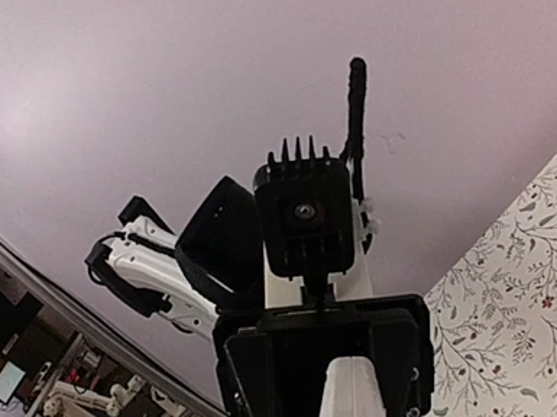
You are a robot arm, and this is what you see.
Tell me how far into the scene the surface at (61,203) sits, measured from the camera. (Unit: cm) 76.0
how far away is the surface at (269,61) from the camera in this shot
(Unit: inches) 28.7
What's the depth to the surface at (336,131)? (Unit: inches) 29.8
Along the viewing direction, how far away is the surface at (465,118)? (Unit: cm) 76.3
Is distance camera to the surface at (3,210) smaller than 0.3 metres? Nope
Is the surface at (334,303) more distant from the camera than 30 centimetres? Nope
